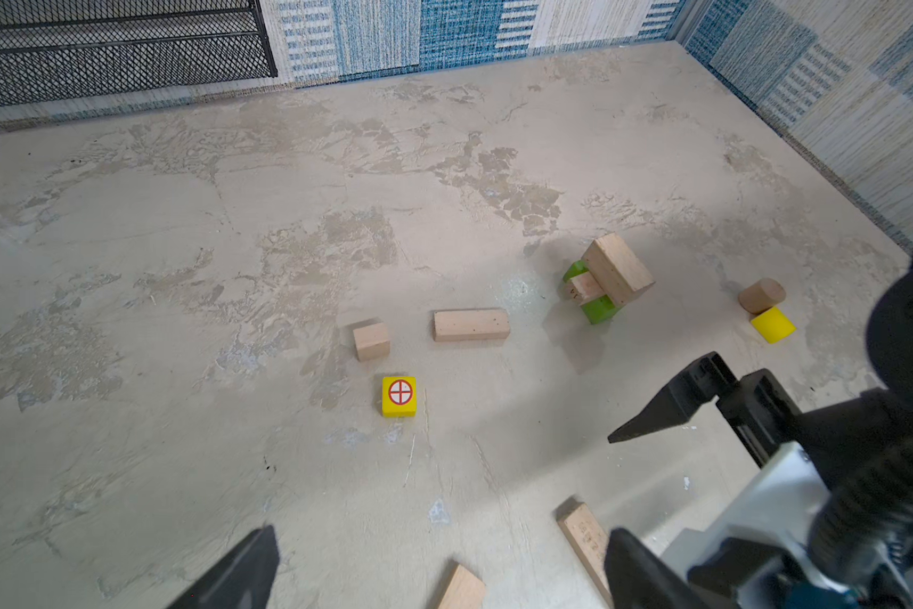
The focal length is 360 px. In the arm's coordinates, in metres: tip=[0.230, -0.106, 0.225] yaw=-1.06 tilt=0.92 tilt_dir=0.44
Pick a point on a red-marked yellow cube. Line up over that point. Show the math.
Red-marked yellow cube: at (399, 403)
Going straight down, the gripper lands at: (411, 500)
Gap right in the image ≈ -0.013 m
Gap up in the image ≈ 0.070 m
Image right, in the arm's axes = (cos(yaw), sin(yaw)) = (cos(-1.06), sin(-1.06)) = (0.489, -0.872)
Image up, in the arm's axes = (-sin(yaw), cos(yaw)) = (0.872, 0.489)
Move = gap right · image right + gap up · image up = -0.013 · (0.489, -0.872) + 0.070 · (0.872, 0.489) = (0.055, 0.046) m
New position = tip + move = (0.230, -0.106) + (0.055, 0.046) = (0.285, -0.060) m
Length of the move = √(0.055² + 0.046²) = 0.072 m
Lined up before moving (within 0.02 m)? 0.072 ≥ 0.02, so no
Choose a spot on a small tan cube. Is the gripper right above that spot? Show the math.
Small tan cube: at (371, 336)
Going straight down, the gripper lands at: (411, 500)
Gap right in the image ≈ -0.041 m
Gap up in the image ≈ 0.124 m
Image right, in the arm's axes = (cos(yaw), sin(yaw)) = (cos(-1.06), sin(-1.06)) = (0.489, -0.872)
Image up, in the arm's axes = (-sin(yaw), cos(yaw)) = (0.872, 0.489)
Move = gap right · image right + gap up · image up = -0.041 · (0.489, -0.872) + 0.124 · (0.872, 0.489) = (0.088, 0.096) m
New position = tip + move = (0.230, -0.106) + (0.088, 0.096) = (0.318, -0.010) m
Length of the move = √(0.088² + 0.096²) = 0.130 m
Lined up (within 0.02 m)? 0.130 ≥ 0.02, so no
